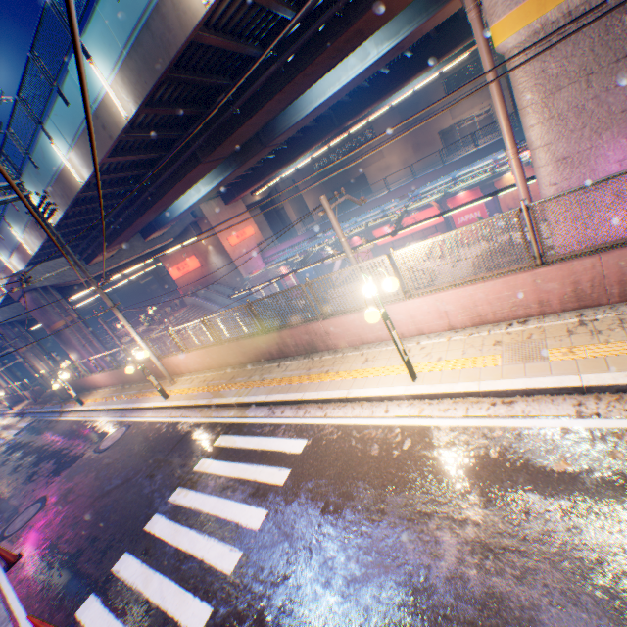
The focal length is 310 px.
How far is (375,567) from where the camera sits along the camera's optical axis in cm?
399

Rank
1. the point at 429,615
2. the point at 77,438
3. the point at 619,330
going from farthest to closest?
1. the point at 77,438
2. the point at 619,330
3. the point at 429,615

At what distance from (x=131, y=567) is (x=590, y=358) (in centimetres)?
891

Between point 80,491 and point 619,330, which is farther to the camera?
point 80,491

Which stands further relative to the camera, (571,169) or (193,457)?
(193,457)

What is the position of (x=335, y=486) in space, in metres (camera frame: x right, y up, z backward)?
(0.38, -2.96, -5.36)

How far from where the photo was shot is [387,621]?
11.4 feet

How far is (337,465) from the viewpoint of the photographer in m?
5.73

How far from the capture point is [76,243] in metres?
22.3

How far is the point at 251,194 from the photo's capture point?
40.9 meters

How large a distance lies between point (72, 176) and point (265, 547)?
672 inches

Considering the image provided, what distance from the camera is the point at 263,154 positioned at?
20.3m

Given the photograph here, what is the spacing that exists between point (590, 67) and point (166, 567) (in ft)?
37.3

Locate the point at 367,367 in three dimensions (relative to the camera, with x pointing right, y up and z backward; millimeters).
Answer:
(1321, -1321, -7617)

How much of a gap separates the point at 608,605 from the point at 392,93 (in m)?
29.7

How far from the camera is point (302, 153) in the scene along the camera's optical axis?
29469mm

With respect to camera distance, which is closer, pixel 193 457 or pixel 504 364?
pixel 504 364

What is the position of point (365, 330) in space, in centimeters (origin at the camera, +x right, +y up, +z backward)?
(139, -46, -833)

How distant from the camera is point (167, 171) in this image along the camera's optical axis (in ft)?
53.1

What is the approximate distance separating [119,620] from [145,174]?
17623 mm

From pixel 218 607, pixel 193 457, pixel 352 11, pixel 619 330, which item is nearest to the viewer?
pixel 218 607

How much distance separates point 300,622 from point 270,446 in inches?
137

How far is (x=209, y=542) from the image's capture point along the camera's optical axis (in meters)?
5.64
